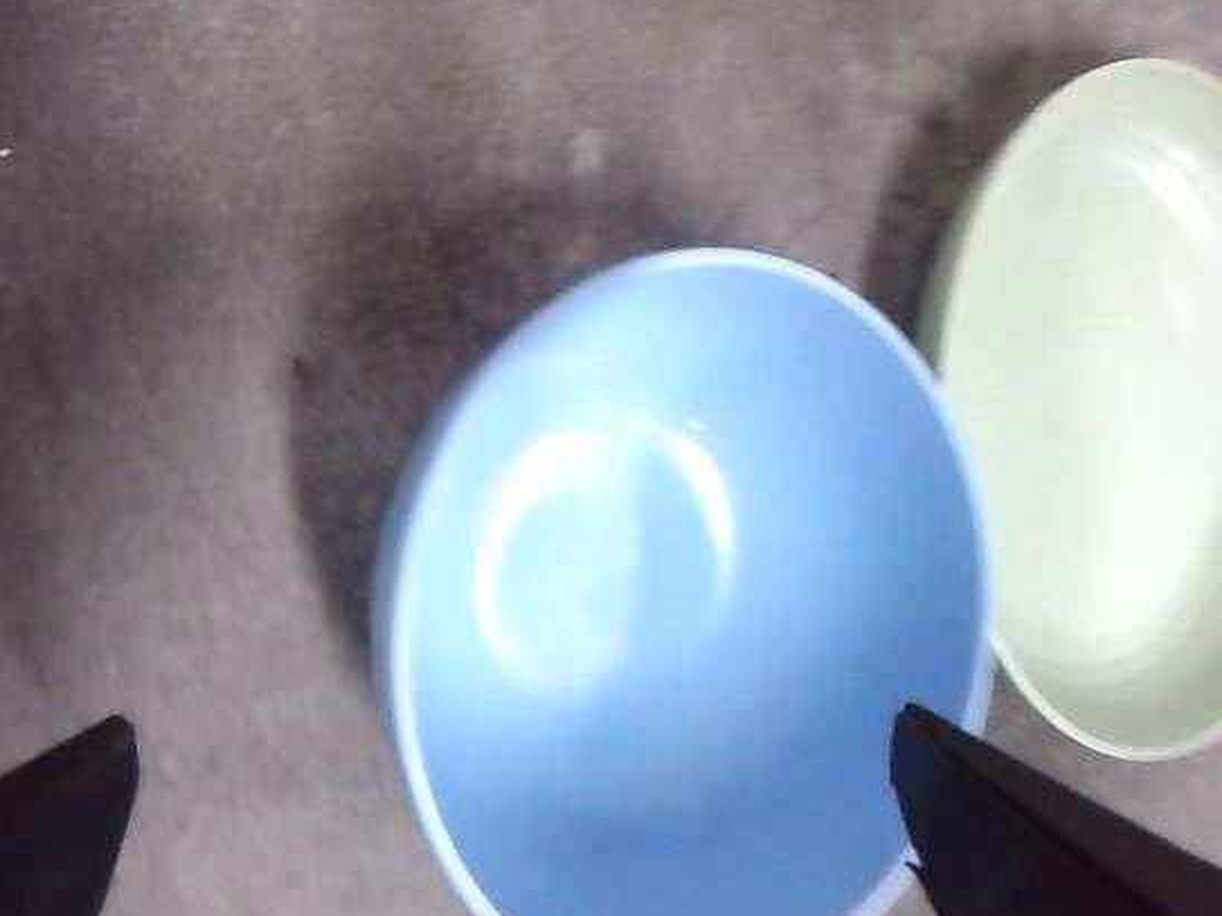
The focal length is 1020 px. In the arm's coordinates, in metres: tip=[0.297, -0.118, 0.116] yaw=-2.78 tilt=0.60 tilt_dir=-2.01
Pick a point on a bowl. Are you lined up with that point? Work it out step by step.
Bowl: pixel (678, 566)
Spot straight below the gripper: (412, 696)
Gap right in the image ≈ 0.087 m
Gap up in the image ≈ 0.018 m
Image right, in the arm's axes = (cos(yaw), sin(yaw)) = (cos(-2.78), sin(-2.78)) = (-0.935, -0.354)
Image up, in the arm's axes = (-sin(yaw), cos(yaw)) = (0.354, -0.935)
Move = gap right · image right + gap up · image up = 0.087 · (-0.935, -0.354) + 0.018 · (0.354, -0.935) = (-0.075, -0.048) m
New position = tip + move = (0.297, -0.118) + (-0.075, -0.048) = (0.222, -0.166) m
Distance to move = √((-0.075)² + (-0.048)²) = 0.089 m
Lined up (within 0.02 m)? 0.089 ≥ 0.02, so no
